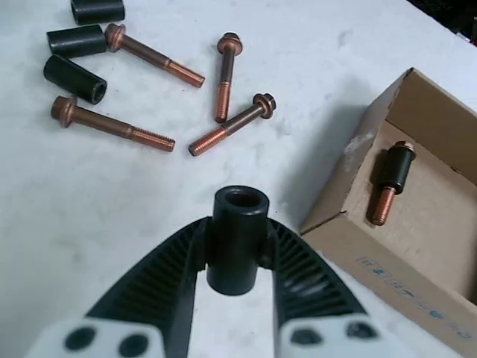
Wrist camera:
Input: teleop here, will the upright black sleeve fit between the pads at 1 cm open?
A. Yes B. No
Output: B
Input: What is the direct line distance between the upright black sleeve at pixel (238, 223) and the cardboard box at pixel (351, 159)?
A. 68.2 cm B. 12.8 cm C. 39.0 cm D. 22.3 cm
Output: B
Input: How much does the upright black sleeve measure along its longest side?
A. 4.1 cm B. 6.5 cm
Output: A
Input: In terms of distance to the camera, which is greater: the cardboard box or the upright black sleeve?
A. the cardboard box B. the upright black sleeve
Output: A
